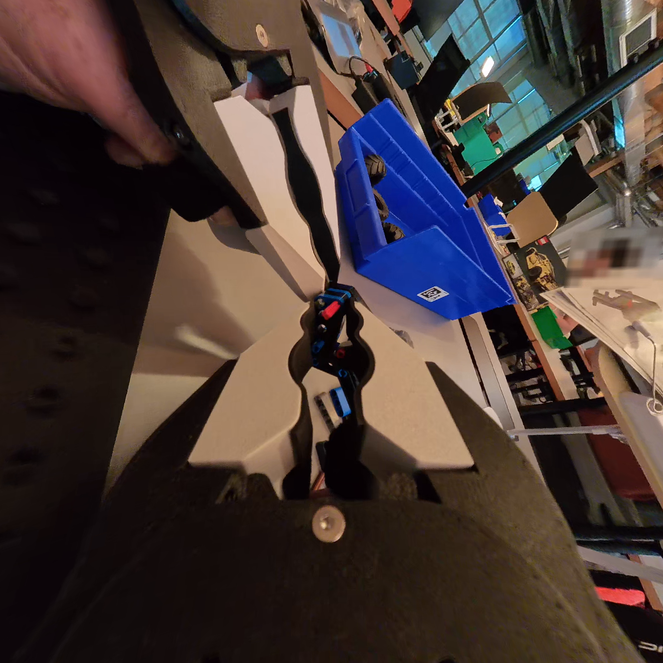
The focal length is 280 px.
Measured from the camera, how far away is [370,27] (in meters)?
1.120

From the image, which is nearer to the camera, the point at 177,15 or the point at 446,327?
the point at 177,15

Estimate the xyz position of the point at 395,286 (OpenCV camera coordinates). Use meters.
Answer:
(0.085, -0.060, 0.367)

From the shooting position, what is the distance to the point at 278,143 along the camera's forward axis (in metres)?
0.115

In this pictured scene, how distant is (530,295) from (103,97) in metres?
2.071

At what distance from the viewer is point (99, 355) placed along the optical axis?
11.8 cm

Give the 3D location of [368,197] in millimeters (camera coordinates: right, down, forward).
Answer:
(42, -151, 314)

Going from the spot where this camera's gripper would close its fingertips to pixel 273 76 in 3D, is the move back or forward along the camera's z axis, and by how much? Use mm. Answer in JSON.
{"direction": "back", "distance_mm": 34}

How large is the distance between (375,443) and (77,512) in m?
0.113

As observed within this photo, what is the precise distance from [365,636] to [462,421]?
5.0 centimetres

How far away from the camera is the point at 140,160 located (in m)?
0.121

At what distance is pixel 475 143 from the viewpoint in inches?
102.06

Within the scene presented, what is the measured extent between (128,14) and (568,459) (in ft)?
5.191

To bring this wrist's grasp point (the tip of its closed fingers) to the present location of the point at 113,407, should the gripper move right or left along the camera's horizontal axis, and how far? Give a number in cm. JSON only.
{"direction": "left", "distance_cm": 9.3}

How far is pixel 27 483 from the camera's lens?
0.091 metres

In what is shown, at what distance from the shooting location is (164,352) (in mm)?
152

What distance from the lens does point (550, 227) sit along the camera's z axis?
166.9 cm

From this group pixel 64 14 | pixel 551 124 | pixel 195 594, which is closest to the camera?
pixel 195 594

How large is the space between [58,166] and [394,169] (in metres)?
0.406

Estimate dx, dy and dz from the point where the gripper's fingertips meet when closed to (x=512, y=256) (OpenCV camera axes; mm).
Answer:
(1163, -470, 1635)

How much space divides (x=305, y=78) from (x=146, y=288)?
128 millimetres

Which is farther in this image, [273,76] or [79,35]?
[273,76]

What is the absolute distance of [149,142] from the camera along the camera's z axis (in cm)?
10.0

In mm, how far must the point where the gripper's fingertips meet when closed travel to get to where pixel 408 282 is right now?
235

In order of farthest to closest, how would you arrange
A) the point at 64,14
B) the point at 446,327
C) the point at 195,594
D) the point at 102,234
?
the point at 446,327 → the point at 102,234 → the point at 64,14 → the point at 195,594

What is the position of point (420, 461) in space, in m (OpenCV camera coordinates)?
(0.020, 0.030, 0.064)

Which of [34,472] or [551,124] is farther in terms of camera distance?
[551,124]
